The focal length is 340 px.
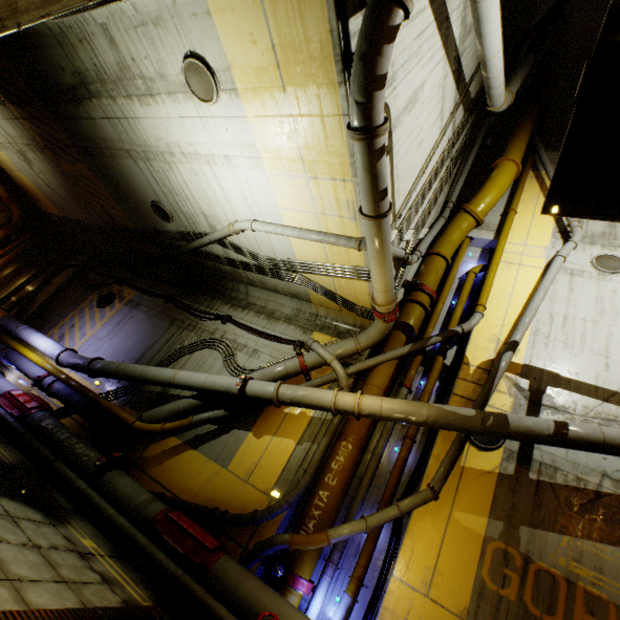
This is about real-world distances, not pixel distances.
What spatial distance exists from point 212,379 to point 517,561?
7.39m

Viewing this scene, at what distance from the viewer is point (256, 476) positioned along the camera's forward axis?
805cm

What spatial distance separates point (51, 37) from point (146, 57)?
2.88 meters

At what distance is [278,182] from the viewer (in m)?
7.46

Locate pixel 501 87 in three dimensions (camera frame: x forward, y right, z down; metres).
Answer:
(9.39, 5.45, -6.31)

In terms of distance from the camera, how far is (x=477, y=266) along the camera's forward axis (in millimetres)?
10638

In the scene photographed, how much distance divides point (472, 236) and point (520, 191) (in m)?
2.58

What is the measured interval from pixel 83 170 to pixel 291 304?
846 centimetres

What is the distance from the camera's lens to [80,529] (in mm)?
5837

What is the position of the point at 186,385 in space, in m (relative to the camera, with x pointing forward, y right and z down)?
(8.87, -3.23, 1.98)

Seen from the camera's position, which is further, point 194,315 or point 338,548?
point 194,315

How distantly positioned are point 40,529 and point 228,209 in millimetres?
7449

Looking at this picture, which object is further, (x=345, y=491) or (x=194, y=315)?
(x=194, y=315)

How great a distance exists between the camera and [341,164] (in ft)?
20.7

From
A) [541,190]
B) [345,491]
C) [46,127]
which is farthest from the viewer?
[541,190]

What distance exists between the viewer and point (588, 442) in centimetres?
589

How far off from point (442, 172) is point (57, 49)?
10.8 m

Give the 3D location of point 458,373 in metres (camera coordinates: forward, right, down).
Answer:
(8.48, 3.82, 1.64)

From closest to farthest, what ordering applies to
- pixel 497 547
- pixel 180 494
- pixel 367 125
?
pixel 367 125
pixel 497 547
pixel 180 494

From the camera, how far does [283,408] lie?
29.6 feet

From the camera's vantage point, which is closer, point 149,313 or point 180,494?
point 180,494

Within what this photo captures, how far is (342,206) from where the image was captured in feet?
23.1

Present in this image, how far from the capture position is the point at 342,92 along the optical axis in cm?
531
